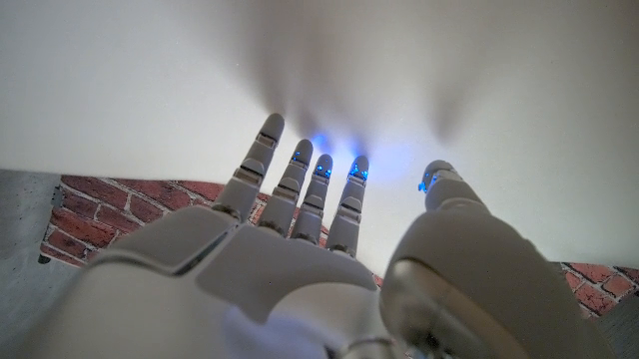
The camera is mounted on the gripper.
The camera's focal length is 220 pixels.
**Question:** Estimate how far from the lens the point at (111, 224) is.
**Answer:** 57.2 cm

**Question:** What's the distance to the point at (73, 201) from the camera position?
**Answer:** 54.7 cm

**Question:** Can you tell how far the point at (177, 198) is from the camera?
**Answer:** 54.8 cm

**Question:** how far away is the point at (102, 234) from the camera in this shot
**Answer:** 58.2 cm

